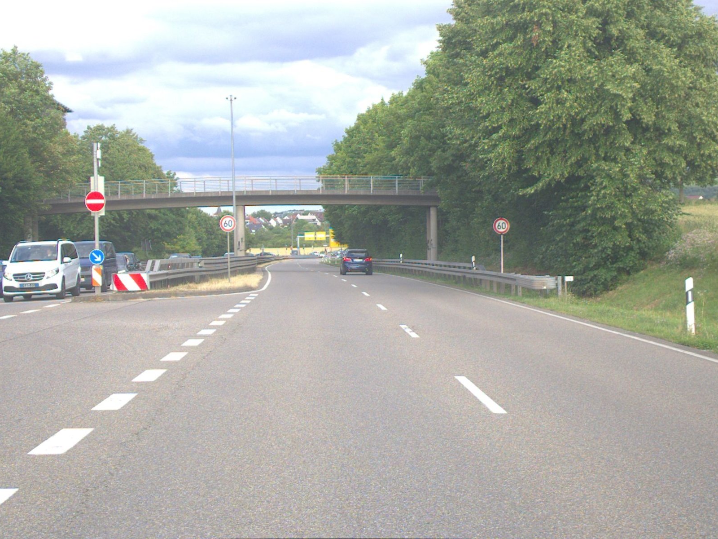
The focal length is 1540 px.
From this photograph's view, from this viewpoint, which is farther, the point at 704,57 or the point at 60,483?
the point at 704,57

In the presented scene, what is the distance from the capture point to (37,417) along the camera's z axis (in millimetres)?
13719

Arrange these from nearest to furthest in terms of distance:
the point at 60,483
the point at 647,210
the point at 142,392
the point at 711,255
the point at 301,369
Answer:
1. the point at 60,483
2. the point at 142,392
3. the point at 301,369
4. the point at 711,255
5. the point at 647,210

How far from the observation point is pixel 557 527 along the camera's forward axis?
8391 millimetres

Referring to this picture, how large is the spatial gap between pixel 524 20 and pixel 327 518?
42166 millimetres

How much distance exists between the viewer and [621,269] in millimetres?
48930

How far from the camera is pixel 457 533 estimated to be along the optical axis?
26.8 feet

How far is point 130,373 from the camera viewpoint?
60.3 ft

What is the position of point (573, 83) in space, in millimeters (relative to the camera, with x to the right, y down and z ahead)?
(6581, -5671, 47294)

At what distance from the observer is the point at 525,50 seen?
158 ft

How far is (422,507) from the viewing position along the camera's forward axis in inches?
359

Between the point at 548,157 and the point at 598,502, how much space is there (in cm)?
4030

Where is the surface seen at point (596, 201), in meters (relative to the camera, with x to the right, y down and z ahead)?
(7.53, -2.15, 48.91)

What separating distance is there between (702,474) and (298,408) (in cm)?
493

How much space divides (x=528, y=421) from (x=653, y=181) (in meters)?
35.1

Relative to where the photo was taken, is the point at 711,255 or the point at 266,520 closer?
the point at 266,520

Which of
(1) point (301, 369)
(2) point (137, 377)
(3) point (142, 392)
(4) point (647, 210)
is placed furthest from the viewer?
(4) point (647, 210)

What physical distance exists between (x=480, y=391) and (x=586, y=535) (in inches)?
321

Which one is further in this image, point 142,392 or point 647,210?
point 647,210

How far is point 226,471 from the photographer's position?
1034 cm

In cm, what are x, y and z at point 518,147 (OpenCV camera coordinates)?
(499, -380, 4832)

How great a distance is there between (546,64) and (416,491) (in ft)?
132

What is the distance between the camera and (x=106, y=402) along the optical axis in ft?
49.1
